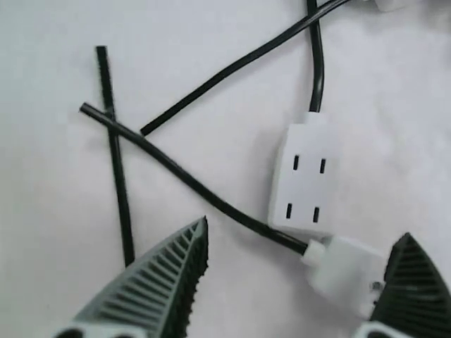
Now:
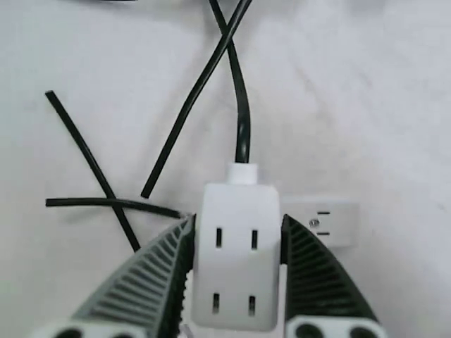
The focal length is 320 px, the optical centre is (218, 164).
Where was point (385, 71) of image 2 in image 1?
out of view
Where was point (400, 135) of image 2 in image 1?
out of view
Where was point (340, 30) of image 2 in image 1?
[442, 74]
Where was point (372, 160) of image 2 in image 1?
[442, 233]
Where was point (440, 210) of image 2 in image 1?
out of view
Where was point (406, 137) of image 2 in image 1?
out of view
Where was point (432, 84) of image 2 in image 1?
out of view
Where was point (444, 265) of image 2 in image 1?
out of view
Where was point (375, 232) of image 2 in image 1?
hidden
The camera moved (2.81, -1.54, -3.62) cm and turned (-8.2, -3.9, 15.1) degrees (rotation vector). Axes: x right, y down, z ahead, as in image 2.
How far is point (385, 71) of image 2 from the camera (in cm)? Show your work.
Same point in image 1: out of view, so can't triangulate
Depth ≈ 16.0 cm
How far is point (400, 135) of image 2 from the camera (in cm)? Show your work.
Same point in image 1: out of view, so can't triangulate
Depth ≈ 16.7 cm
